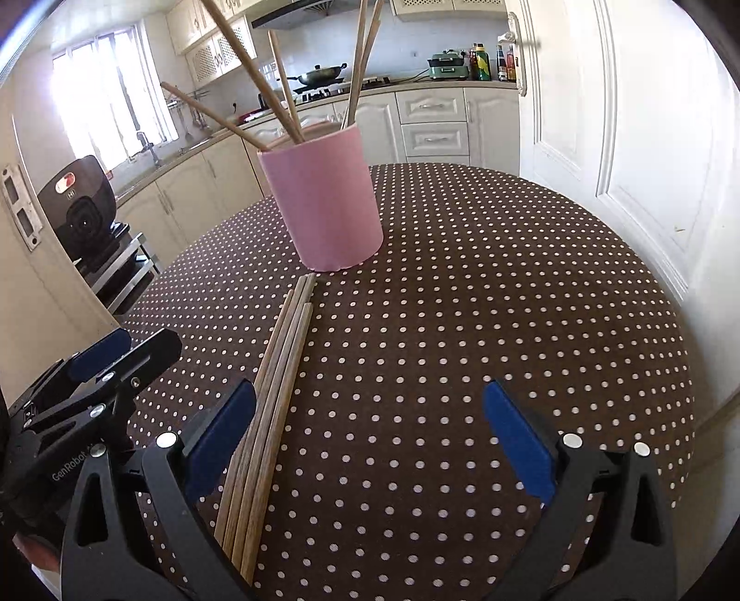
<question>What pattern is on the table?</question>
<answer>Small white dots on brown</answer>
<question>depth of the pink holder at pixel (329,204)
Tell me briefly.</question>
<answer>Approximately 195 millimeters.</answer>
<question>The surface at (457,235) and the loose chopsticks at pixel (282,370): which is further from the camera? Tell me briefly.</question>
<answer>The surface at (457,235) is further away.</answer>
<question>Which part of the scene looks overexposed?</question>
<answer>The window at the upper left is washed out by bright light.</answer>
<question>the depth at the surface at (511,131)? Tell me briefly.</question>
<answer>Depth: 1290 millimeters.</answer>
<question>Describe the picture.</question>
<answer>A gripper with blue pads reaches over a dotted brown table holding thin wooden sticks and a pink cup with more sticks in it, with a white kitchen behind.</answer>
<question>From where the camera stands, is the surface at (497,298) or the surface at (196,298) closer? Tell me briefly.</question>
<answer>The surface at (497,298) sits closer.</answer>
